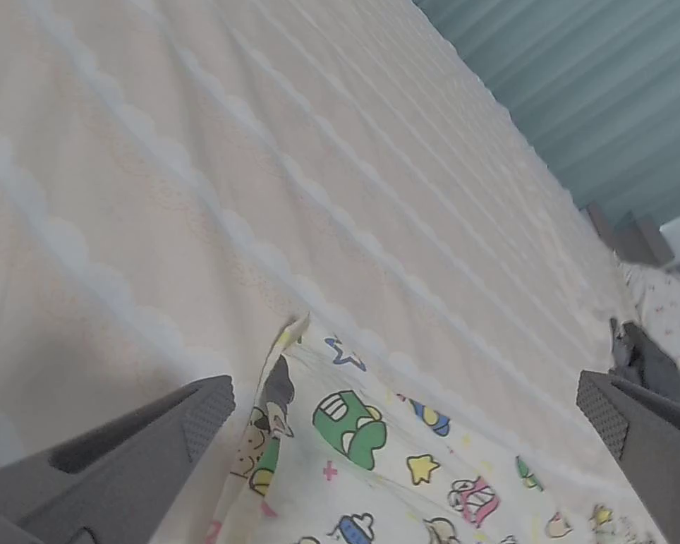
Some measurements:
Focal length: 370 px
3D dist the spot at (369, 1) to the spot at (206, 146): 60 centimetres
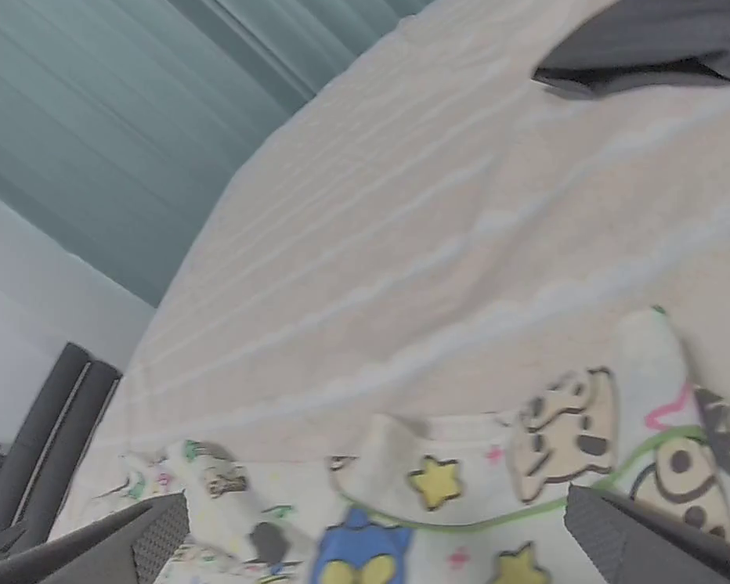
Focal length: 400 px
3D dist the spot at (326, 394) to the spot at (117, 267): 229 centimetres
